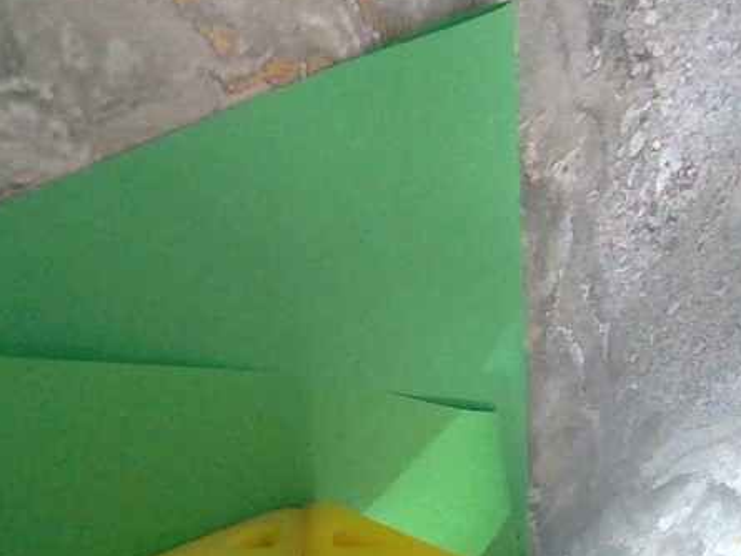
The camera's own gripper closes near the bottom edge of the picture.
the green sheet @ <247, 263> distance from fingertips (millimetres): 46
